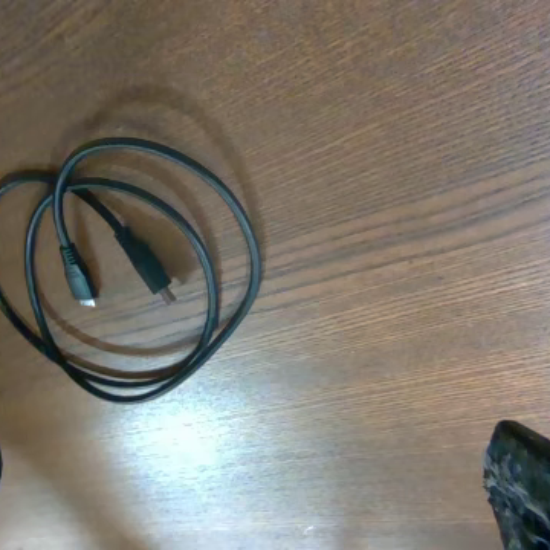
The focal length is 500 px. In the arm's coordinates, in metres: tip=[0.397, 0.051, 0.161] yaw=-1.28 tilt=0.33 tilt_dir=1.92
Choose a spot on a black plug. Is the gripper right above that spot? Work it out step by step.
Black plug: pixel (145, 262)
Going straight down, the gripper lands at: (358, 201)
Error right in the picture ≈ -0.115 m
Error up in the picture ≈ -0.046 m
Picture right, in the arm's axes = (cos(yaw), sin(yaw)) = (cos(-1.28), sin(-1.28)) = (0.287, -0.958)
Picture up, in the arm's axes = (-sin(yaw), cos(yaw)) = (0.958, 0.287)
Move = error right · picture right + error up · picture up = -0.115 · (0.287, -0.958) + (-0.046) · (0.958, 0.287) = (-0.077, 0.097) m
New position = tip + move = (0.397, 0.051) + (-0.077, 0.097) = (0.320, 0.148) m
Distance to move = √((-0.077)² + 0.097²) = 0.124 m
Lined up (within 0.02 m)? 0.124 ≥ 0.02, so no
